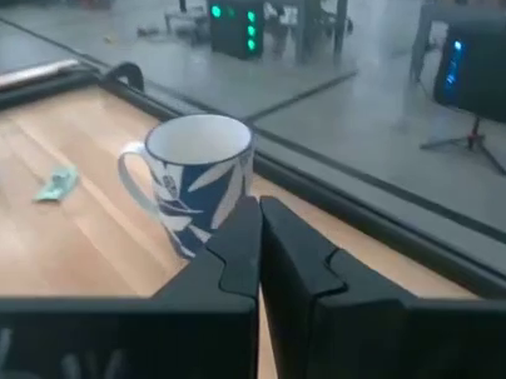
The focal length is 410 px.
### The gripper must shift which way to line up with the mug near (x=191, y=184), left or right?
Left

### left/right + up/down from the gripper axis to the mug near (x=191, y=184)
Left by 30 mm and down by 68 mm

